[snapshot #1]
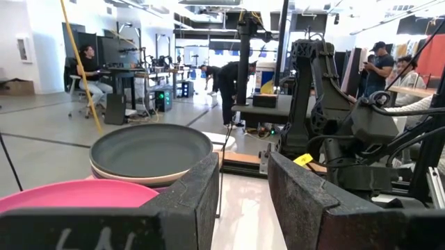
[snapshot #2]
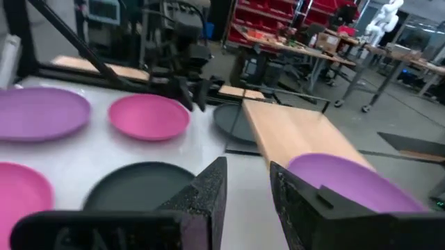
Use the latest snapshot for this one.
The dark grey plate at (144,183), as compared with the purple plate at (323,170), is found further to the left in the image.
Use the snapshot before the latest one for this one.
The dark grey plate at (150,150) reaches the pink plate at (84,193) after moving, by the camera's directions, 1.0 inches left, 1.3 inches down and 6.1 inches back.
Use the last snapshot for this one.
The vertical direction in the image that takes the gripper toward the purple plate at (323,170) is down.
